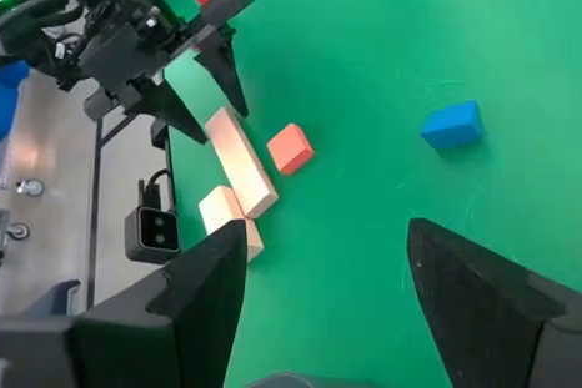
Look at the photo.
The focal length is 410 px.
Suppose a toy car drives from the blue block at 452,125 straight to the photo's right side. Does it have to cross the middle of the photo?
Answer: no
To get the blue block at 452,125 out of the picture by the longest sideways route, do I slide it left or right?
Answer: left
